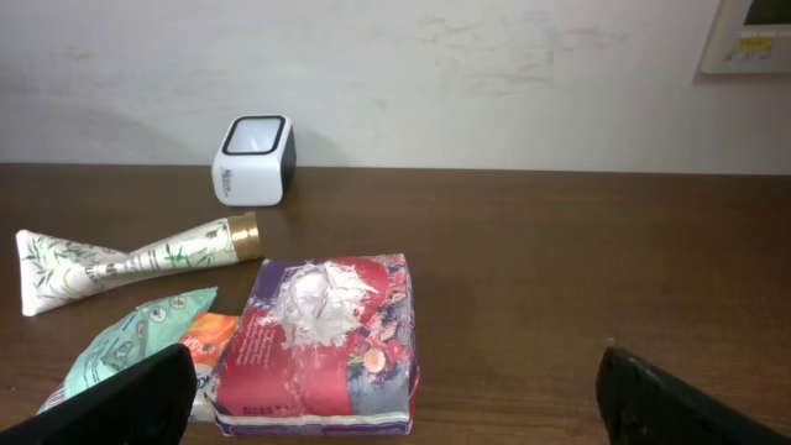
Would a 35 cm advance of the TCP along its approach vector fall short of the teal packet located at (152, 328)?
nope

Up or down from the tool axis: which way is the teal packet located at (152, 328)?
Go down.

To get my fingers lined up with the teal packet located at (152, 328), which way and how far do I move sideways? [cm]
About 17.8 cm left, I think.

